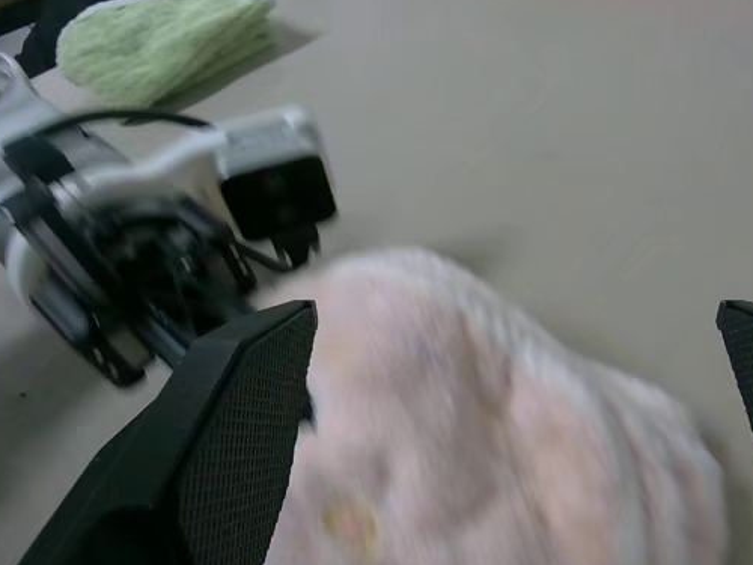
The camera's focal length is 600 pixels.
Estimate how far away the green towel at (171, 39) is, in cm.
46.0
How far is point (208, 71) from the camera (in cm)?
48.3
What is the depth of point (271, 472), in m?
0.080
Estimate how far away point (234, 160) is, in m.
0.218
